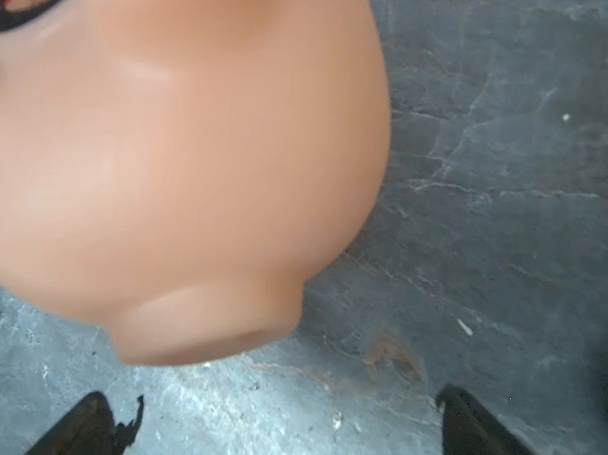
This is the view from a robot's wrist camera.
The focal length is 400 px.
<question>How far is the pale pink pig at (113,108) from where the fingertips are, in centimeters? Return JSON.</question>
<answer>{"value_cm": 7.5}</answer>
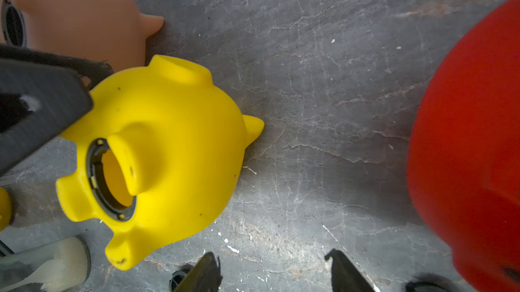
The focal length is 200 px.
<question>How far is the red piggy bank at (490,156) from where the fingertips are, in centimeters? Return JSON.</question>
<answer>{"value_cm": 8.8}</answer>
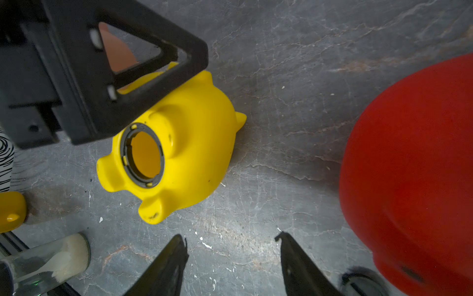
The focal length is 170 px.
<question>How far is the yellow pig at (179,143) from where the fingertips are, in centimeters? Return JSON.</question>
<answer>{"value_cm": 6.2}</answer>
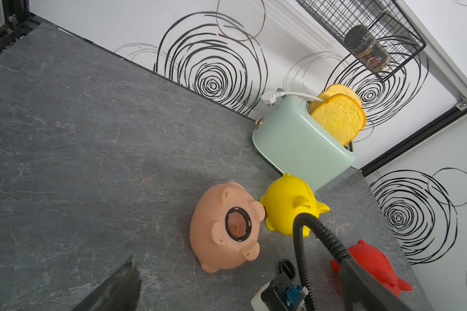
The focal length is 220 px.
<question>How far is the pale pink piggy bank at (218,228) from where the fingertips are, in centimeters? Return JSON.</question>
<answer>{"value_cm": 19.1}</answer>
